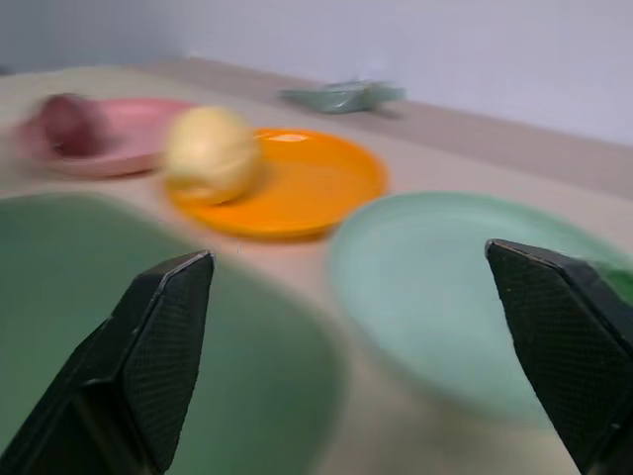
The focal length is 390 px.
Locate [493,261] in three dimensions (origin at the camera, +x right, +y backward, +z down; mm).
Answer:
(45, -96, 6)

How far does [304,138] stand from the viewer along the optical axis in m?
0.404

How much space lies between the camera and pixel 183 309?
0.079 metres

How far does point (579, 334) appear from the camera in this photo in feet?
0.219

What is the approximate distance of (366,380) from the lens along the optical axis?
0.185 m

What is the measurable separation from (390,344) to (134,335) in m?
0.152

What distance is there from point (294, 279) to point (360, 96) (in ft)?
1.353

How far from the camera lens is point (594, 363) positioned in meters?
0.063

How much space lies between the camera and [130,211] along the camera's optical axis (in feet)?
0.987

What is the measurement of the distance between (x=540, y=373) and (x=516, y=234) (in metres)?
0.235

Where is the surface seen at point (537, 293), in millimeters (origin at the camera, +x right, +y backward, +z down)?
(46, -78, 12)

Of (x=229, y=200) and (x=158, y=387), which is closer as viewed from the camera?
(x=158, y=387)

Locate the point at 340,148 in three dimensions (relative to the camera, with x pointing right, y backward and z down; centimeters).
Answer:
(2.9, -38.6, -8.6)

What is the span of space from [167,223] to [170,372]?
0.779 ft

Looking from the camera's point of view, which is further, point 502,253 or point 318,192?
point 318,192

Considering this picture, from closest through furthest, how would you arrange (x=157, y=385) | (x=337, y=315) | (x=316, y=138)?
1. (x=157, y=385)
2. (x=337, y=315)
3. (x=316, y=138)

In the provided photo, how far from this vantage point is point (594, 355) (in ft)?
0.207

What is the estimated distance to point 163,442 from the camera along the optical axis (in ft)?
0.223

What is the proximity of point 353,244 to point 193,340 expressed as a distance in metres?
0.188

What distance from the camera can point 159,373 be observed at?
67mm

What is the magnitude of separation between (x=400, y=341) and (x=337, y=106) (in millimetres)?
438

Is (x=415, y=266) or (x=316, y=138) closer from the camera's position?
(x=415, y=266)

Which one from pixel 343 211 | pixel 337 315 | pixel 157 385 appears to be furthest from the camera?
pixel 343 211
